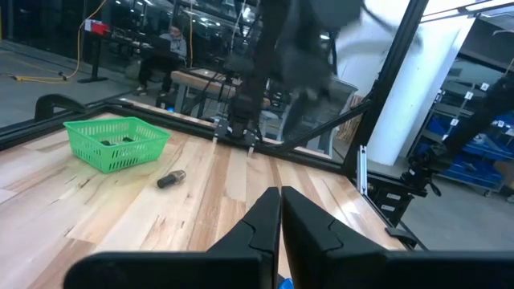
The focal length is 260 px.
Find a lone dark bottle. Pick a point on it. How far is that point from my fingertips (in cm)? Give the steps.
Where the fingertips would meet: pixel (282, 192), depth ~ 11.0 cm
Lone dark bottle: pixel (171, 178), depth ~ 46.4 cm
Forward = object depth - fingertip depth = 46.4 - 11.0 = 35.4 cm
Right of the fingertips ~ -16.6 cm
Down from the fingertips ~ 3.7 cm
Distance = sqrt(forward**2 + right**2 + down**2) = sqrt(35.4**2 + (-16.6)**2 + 3.7**2) = 39.3 cm
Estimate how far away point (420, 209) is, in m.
2.989
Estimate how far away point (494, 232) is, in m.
2.976
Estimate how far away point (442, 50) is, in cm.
335.6
